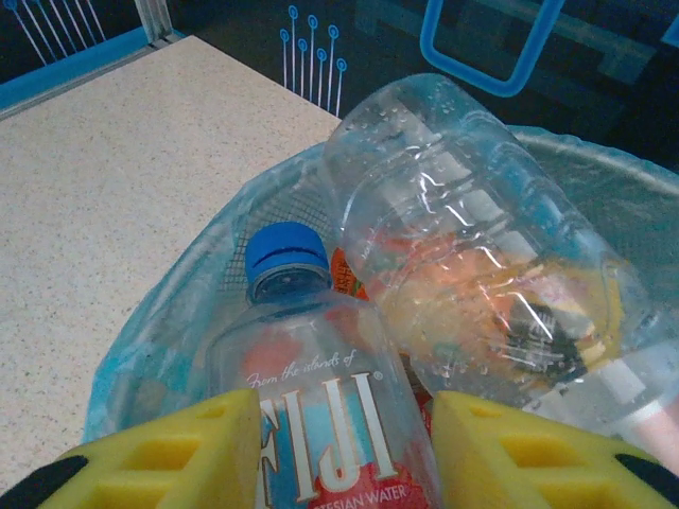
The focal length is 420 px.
Is the blue cap to the gripper's left or to its right?
A. right B. left
-> B
Can you confirm the jaws are lined up with the motion-blurred plastic bottle at pixel column 333, row 398 to within 3.8 cm?
A. No B. Yes
-> B
I need the approach-axis distance from the fingertips to the motion-blurred plastic bottle at pixel column 333, row 398. Answer in centimetres.
-> 2.0 cm
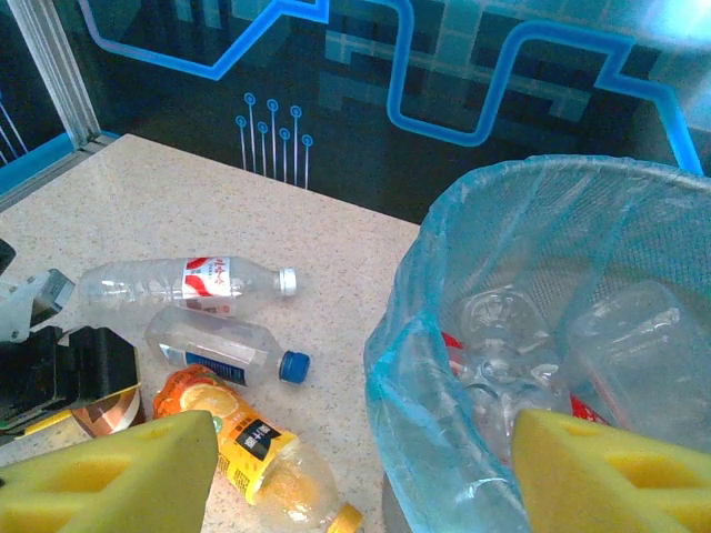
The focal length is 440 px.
Is the orange label to the gripper's left or to its right?
A. left B. right
-> A
I need the approach-axis distance from the fingertips to the orange label.
A. 86.3 cm B. 18.5 cm C. 40.0 cm D. 186.4 cm
-> B
